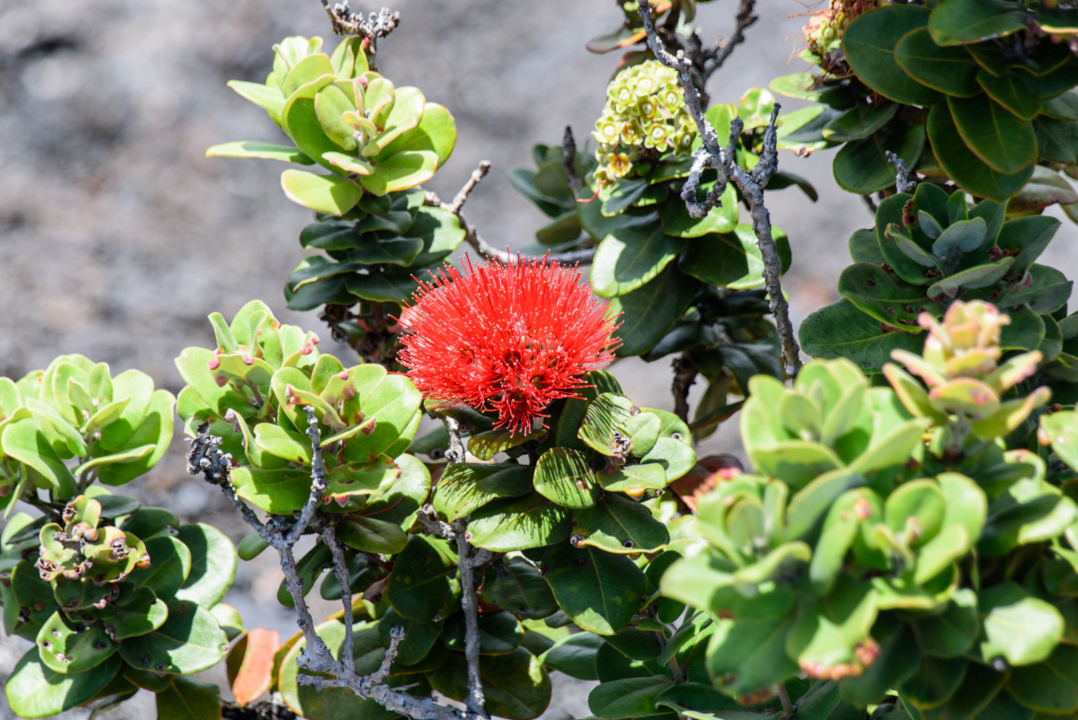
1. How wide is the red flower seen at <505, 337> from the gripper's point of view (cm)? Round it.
roughly 7 centimetres
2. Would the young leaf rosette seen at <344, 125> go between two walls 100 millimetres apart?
yes
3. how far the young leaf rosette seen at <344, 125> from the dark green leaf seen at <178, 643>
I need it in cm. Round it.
roughly 19 centimetres
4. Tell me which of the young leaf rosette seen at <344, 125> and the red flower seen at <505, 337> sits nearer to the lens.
the red flower
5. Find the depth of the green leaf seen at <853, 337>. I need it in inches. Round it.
roughly 14 inches
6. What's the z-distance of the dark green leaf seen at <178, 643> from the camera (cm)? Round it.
roughly 38 centimetres
